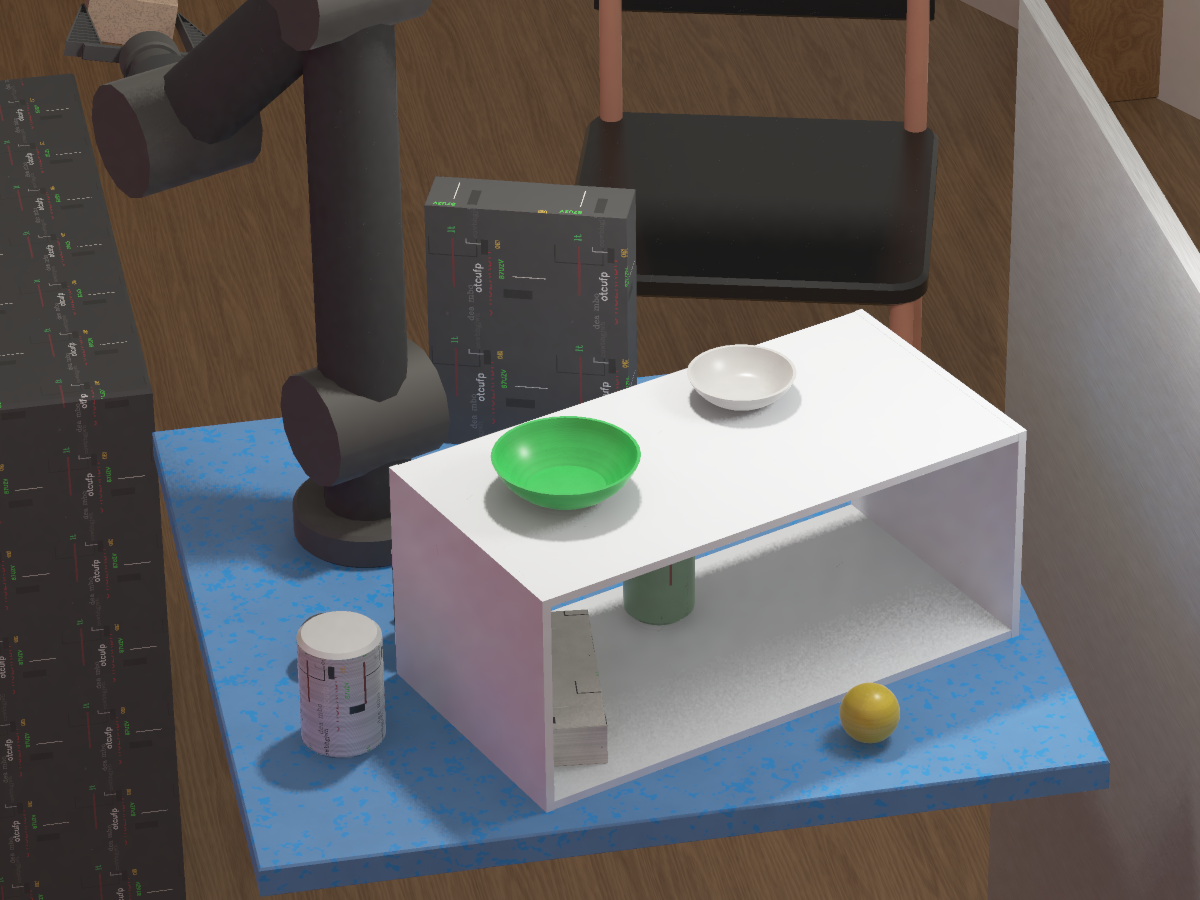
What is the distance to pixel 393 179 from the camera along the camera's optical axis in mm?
4563

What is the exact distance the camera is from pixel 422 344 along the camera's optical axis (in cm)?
686.1

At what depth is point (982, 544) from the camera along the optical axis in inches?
181.36

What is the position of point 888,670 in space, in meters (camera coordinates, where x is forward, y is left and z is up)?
(4.555, -0.256, -0.196)

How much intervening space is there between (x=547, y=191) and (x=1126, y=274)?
555mm

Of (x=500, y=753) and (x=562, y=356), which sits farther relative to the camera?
(x=562, y=356)

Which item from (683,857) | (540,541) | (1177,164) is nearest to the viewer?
(540,541)

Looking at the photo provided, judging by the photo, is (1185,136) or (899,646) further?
(1185,136)

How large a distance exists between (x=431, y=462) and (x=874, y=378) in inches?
16.30

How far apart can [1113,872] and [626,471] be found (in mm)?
782

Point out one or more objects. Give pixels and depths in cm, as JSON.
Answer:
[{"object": "bowl", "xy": [565, 461], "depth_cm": 445.4}]

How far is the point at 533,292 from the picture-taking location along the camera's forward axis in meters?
4.802

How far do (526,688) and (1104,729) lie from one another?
2.491ft

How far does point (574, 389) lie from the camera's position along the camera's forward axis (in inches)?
190.96

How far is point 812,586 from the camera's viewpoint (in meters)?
4.672

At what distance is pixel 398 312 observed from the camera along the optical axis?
4.633 metres

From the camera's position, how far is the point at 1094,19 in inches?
289.16

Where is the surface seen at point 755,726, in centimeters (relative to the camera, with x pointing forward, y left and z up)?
(448.3, -13.6, -24.1)
